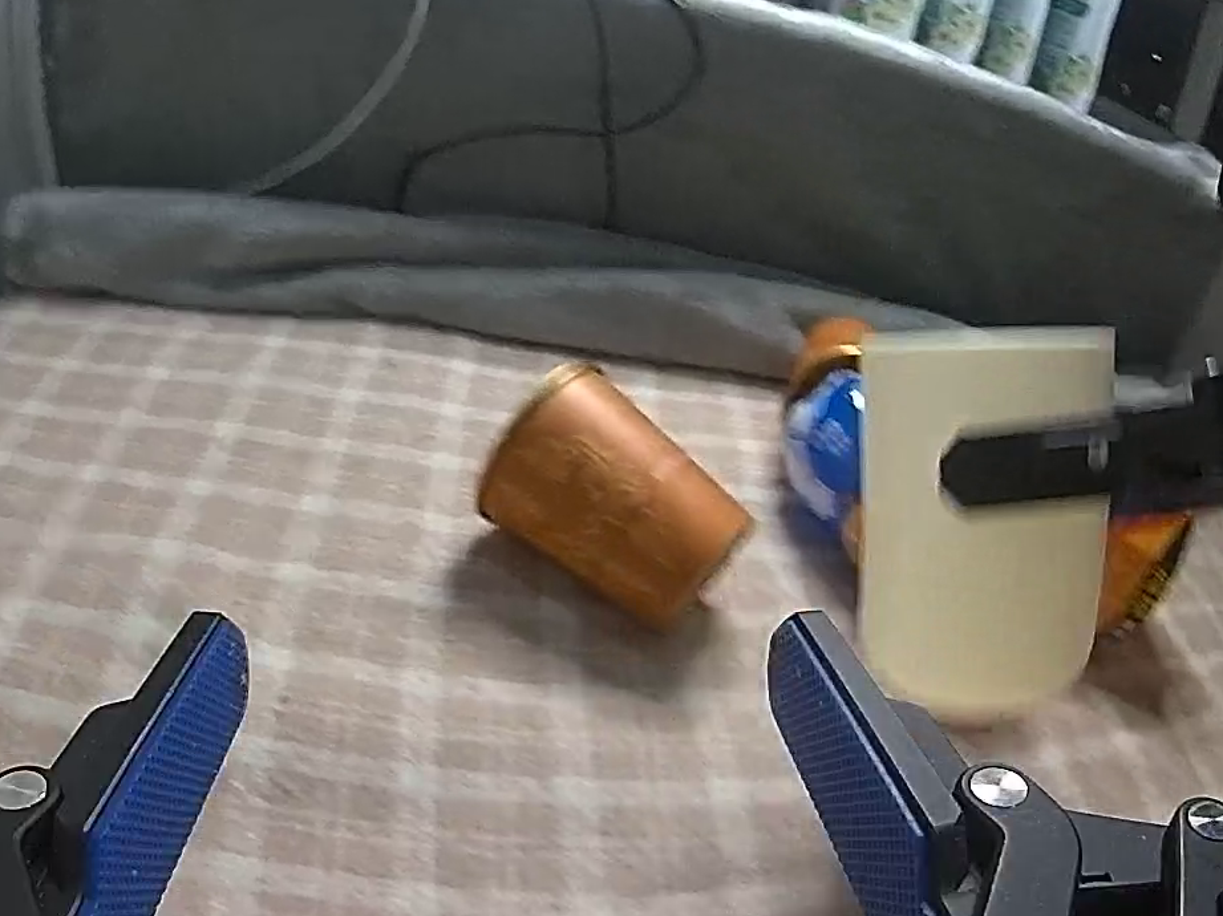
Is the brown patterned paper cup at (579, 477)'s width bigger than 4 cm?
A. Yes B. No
A
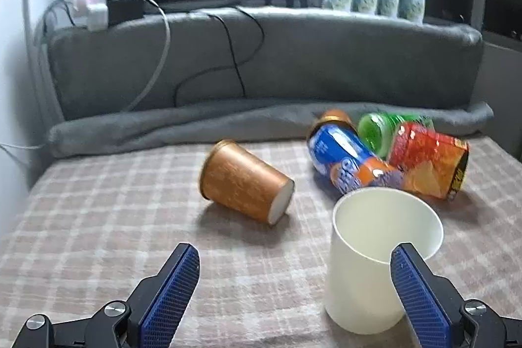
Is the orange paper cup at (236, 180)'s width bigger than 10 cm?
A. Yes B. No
B
